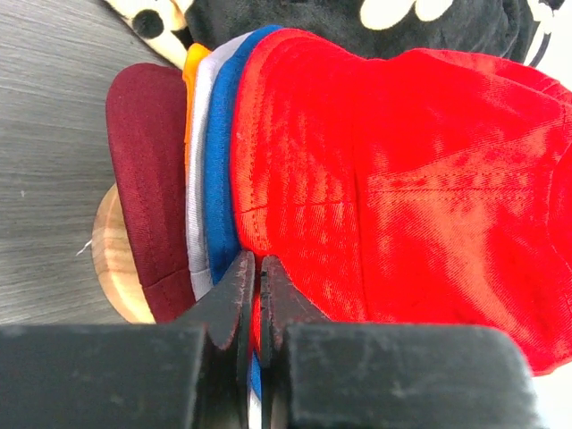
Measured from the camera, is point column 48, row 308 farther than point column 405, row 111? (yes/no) yes
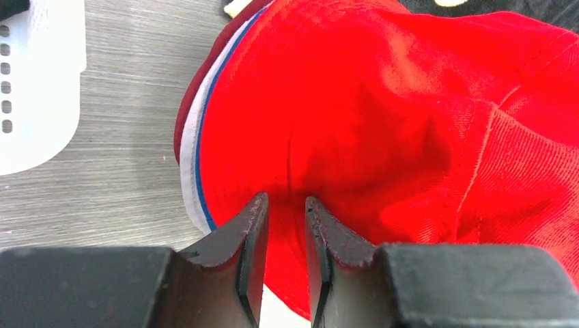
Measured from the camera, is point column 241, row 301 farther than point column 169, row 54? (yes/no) no
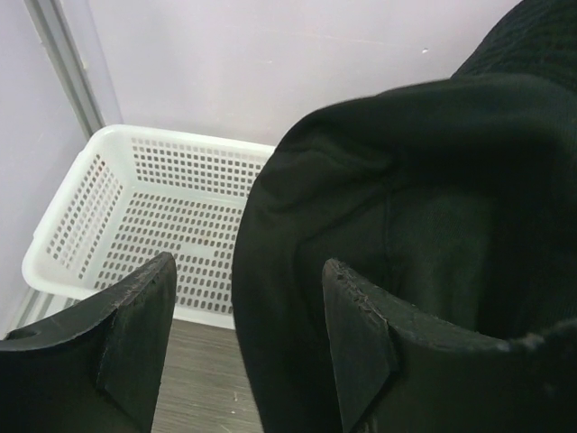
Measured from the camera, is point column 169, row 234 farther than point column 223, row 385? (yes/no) yes
